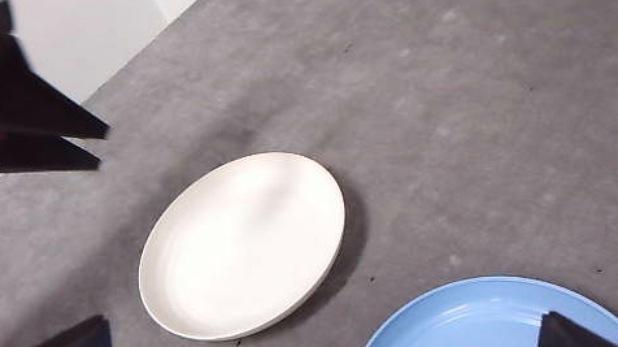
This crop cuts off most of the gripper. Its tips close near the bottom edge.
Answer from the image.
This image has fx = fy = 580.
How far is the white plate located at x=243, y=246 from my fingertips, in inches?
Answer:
It measures 16.9 inches.
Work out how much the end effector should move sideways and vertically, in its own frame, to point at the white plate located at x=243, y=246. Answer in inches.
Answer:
You'd move 3.0 inches left and 6.8 inches down.
